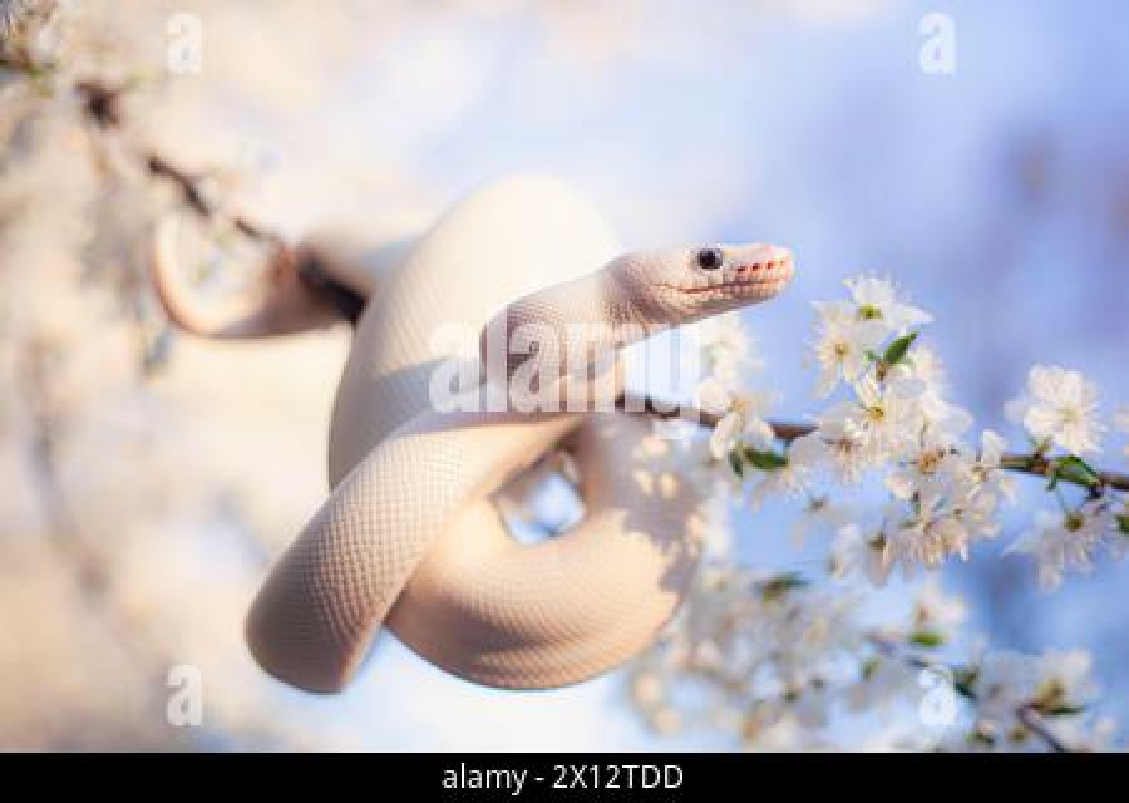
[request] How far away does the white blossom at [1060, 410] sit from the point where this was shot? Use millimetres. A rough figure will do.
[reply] About 412 mm.
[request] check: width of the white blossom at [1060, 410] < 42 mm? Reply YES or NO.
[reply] YES
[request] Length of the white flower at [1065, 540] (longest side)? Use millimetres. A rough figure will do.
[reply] Estimated 28 mm.
